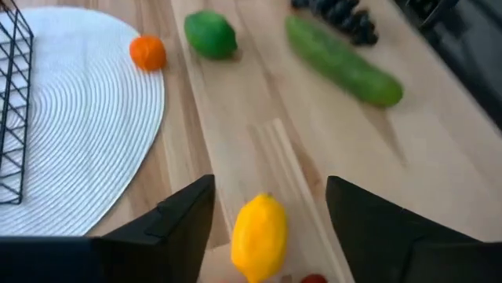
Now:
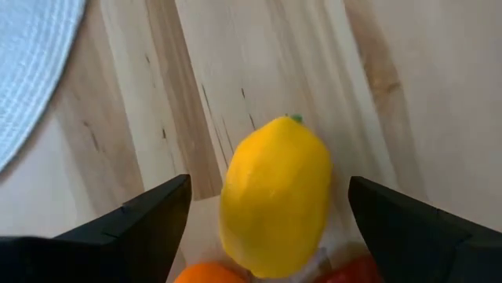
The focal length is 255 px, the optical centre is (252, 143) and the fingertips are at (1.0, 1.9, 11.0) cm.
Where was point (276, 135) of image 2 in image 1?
[259, 203]
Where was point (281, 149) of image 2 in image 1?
[262, 210]
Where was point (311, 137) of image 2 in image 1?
[277, 201]
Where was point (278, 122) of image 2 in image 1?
[260, 196]
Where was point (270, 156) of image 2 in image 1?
[257, 213]
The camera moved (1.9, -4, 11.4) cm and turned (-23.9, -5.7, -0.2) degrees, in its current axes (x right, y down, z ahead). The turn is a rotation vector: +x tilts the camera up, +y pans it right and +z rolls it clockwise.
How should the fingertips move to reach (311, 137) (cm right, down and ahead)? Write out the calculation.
In image 1: (277, 201)
Lens distortion: small
Without the rotation = (277, 201) rotated by (23.9, 5.7, 0.2) degrees = (303, 93)
Disparity in y = 93 - 137 = -44 px
Pixels from centre = 93 - 143 = -50 px
Depth = (focal length × move down - pixels from centre × move ahead) / disparity = (255 × (-4) - (-50) × 11.4) / (-44) = (-1020 - (-570)) / (-44) = -450 / (-44) = 10.2 cm
Right of the camera = (x - centre x) × depth / focal length = (311 - 252) × 10.2 / 255 = 2.4 cm
Down from the camera = (y - centre y) × depth / focal length = (137 - 143) × 10.2 / 255 = -0.2 cm
From the fingertips = (right, down, depth) - fingertips = (2.4, -0.2, 10.2) - (1.0, 1.9, 11.0) = (1.4, -2.1, -0.8) cm
Would closing now pinch that exact spot? no
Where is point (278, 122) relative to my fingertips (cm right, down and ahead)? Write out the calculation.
In image 1: (260, 196)
Lens distortion: small
Without the rotation = (260, 196) rotated by (23.9, 5.7, 0.2) degrees = (286, 88)
Disparity in y = 88 - 122 = -34 px
Pixels from centre = 88 - 143 = -55 px
Depth = (focal length × move down - pixels from centre × move ahead) / disparity = (255 × (-4) - (-55) × 11.4) / (-34) = (-1020 - (-627)) / (-34) = -393 / (-34) = 11.6 cm
Right of the camera = (x - centre x) × depth / focal length = (278 - 252) × 11.6 / 255 = 1.2 cm
Down from the camera = (y - centre y) × depth / focal length = (122 - 143) × 11.6 / 255 = -1.0 cm
From the fingertips = (right, down, depth) - fingertips = (1.2, -1.0, 11.6) - (1.0, 1.9, 11.0) = (0.2, -2.9, 0.6) cm
Would closing now pinch that exact spot? no
